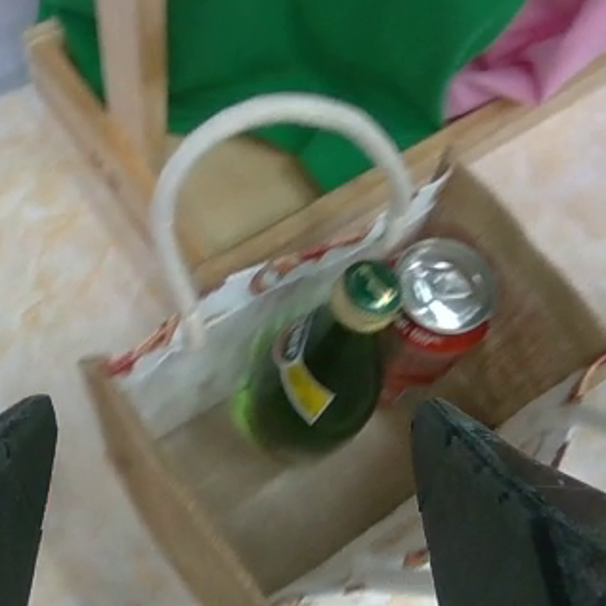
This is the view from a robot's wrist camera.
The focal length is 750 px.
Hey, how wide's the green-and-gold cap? about 0.027 meters
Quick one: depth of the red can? about 0.388 meters
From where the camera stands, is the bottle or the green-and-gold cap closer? the green-and-gold cap
